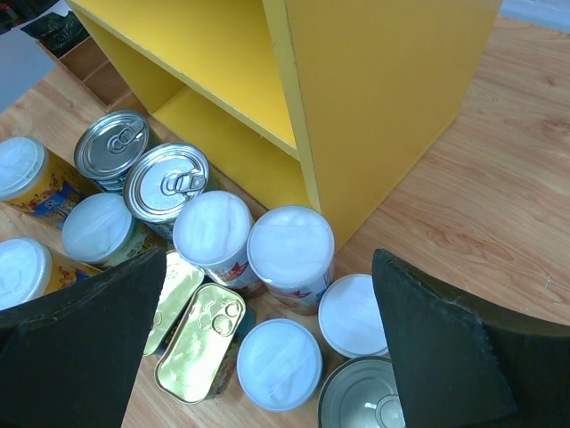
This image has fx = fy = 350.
distance from camera to the spot at pixel [406, 325]:
4.3 inches.
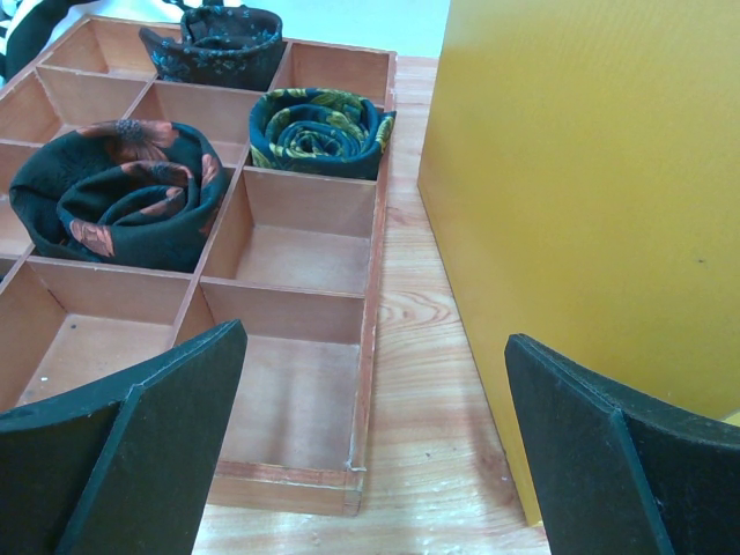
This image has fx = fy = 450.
distance from camera to the spot at pixel [513, 259]:
7.8 inches.
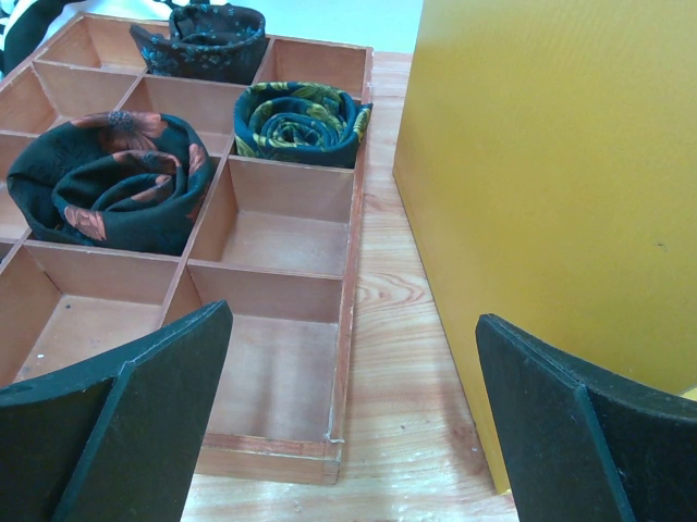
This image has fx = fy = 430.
distance from camera to the spot at pixel [676, 258]:
3.9 inches.
